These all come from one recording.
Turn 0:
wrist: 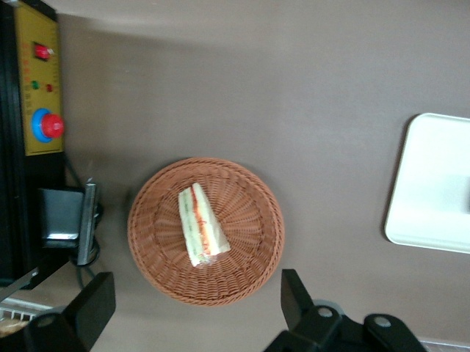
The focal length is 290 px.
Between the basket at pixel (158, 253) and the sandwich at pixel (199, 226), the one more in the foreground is the sandwich.
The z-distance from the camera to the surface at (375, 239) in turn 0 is 58.6 cm.
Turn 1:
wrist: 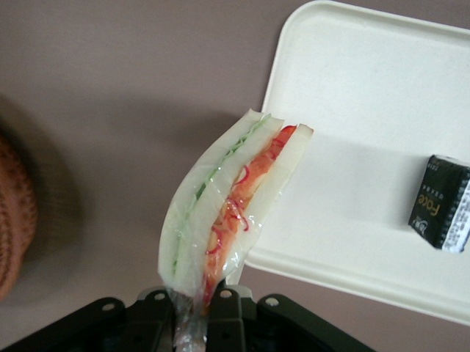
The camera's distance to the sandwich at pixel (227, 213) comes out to 13.8 cm.
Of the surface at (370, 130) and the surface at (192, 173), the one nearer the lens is the surface at (192, 173).
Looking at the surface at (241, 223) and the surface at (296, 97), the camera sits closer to the surface at (241, 223).
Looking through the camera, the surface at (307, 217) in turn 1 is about 30.7 cm away.
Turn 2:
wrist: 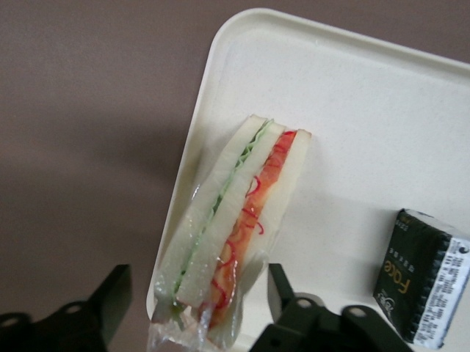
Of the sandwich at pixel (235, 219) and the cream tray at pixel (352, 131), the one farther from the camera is the cream tray.
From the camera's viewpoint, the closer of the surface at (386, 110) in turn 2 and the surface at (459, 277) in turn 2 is the surface at (459, 277) in turn 2.
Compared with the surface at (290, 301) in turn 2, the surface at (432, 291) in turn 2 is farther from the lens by 5.4 cm.
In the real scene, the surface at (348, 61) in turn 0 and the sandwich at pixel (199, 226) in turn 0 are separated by 40.2 cm, point to point.
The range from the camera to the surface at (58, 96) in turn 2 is 23.1 cm.
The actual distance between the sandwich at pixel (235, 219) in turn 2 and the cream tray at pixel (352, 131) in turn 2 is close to 11.9 cm.
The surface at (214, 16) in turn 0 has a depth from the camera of 51.1 cm.
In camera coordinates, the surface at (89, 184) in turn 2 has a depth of 24.0 cm.
